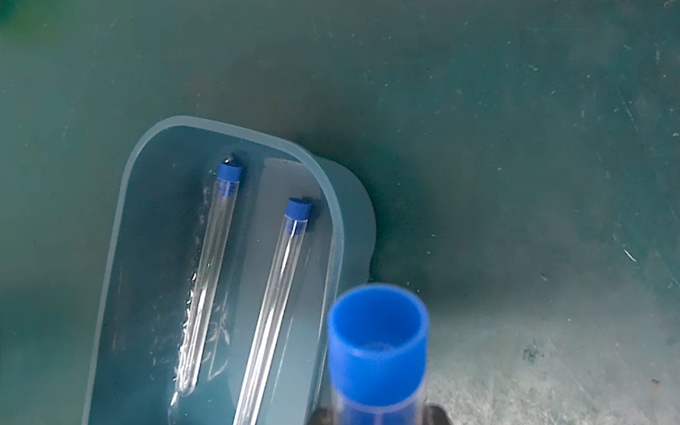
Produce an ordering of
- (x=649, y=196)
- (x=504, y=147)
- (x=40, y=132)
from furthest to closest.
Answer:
(x=40, y=132)
(x=504, y=147)
(x=649, y=196)

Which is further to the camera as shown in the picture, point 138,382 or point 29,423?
point 29,423

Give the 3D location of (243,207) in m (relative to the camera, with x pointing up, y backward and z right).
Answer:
(0.006, -0.367, -0.067)

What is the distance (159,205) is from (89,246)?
0.14 m

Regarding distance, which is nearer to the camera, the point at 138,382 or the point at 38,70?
the point at 138,382

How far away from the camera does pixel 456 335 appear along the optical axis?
0.976ft

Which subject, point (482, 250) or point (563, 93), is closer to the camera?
point (563, 93)

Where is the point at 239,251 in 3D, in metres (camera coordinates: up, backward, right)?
(-0.023, -0.370, -0.069)

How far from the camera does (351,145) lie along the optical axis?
32.6 cm

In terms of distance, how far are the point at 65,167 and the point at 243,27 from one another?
22.3 cm

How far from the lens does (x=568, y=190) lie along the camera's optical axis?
264 mm

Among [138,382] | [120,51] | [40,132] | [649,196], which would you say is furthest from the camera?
[40,132]

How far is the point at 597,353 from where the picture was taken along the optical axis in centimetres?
26.1

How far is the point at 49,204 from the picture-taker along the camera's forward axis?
48.2 cm

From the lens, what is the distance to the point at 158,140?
324 millimetres

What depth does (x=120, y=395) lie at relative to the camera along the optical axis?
36.9 cm

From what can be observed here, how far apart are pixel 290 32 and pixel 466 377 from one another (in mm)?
234

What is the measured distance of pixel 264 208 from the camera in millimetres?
358

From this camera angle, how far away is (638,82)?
0.801 feet

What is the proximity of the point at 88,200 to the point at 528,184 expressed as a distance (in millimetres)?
369

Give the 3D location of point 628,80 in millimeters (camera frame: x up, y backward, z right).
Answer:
(63, -246, 147)

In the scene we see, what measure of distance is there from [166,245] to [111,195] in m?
0.11
